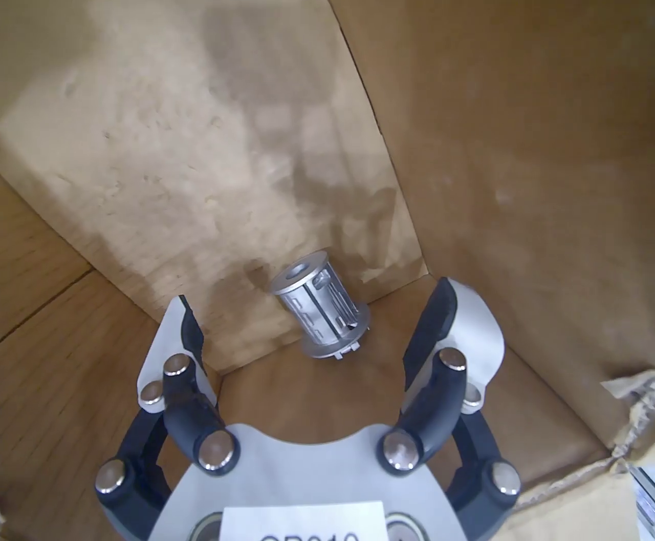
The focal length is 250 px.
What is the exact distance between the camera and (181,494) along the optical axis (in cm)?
6.2

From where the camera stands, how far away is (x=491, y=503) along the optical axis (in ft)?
0.205

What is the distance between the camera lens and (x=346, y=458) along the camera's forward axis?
0.062 m

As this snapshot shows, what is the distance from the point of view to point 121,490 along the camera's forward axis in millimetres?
63

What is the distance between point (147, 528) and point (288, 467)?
0.135ft

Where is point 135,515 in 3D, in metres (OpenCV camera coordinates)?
(-0.048, 0.063, 0.060)

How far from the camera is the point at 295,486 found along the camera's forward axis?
0.192ft

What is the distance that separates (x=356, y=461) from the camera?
62 millimetres

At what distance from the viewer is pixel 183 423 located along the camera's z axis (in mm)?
69

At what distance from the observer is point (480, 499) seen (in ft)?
0.210

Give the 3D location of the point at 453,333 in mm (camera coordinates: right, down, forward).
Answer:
(45, 21, 81)

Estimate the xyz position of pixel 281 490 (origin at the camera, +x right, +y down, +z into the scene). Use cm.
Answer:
(-0.9, 5.2, 5.8)

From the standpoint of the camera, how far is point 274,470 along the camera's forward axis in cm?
6.1
